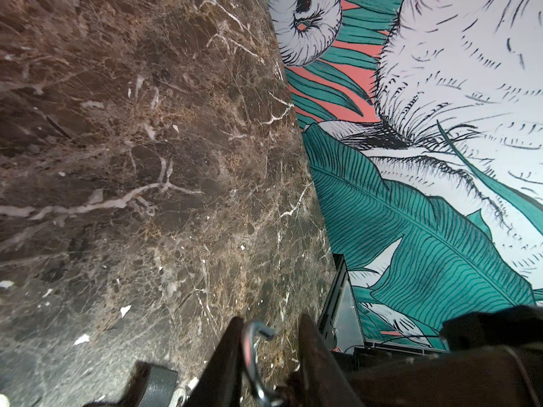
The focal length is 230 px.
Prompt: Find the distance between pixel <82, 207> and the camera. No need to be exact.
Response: Maybe 6 in.

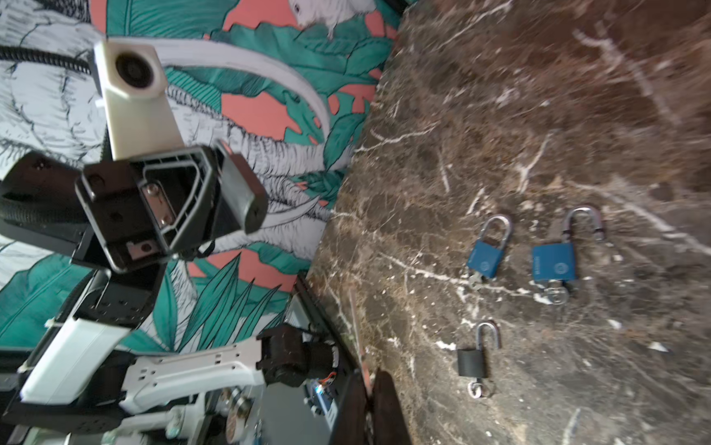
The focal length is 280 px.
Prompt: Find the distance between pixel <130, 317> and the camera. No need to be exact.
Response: Maybe 12 in.

